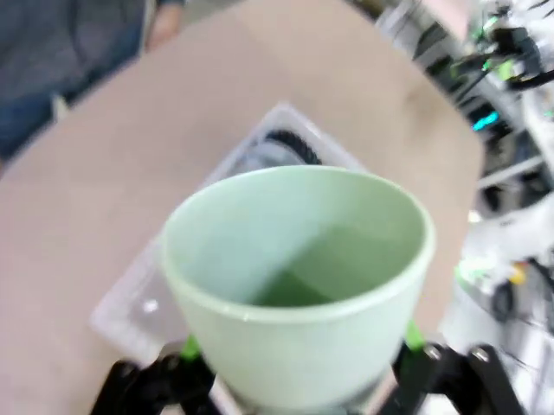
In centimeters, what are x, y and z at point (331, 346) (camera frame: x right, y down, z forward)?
(1.1, 2.7, 6.5)

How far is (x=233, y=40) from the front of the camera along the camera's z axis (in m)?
0.44

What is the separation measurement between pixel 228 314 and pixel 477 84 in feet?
5.70

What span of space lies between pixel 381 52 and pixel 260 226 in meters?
0.66

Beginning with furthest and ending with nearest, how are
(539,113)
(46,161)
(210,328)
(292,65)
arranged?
(539,113) > (292,65) > (46,161) > (210,328)

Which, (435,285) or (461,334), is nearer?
(435,285)

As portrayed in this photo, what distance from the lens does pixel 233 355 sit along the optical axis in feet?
0.24

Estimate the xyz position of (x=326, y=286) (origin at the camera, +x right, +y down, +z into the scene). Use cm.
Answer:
(1.9, 2.8, 13.4)

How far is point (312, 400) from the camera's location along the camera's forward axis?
7.9 cm

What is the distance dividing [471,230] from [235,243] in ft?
2.52

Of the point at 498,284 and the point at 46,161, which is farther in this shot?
the point at 498,284

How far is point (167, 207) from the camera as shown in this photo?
330 mm

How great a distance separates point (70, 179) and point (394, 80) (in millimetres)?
616

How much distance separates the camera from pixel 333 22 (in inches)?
22.35

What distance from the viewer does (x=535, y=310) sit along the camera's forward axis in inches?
28.97

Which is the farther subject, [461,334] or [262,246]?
[461,334]

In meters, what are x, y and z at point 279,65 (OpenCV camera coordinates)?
(-0.007, -0.254, 0.460)

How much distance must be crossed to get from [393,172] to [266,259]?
0.43 metres

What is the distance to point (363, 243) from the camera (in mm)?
117

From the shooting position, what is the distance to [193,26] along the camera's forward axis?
1.345 feet

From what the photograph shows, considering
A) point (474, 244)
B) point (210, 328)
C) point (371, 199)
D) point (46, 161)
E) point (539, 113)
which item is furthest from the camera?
point (539, 113)

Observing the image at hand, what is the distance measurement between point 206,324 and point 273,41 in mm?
522

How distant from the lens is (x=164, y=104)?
359 millimetres
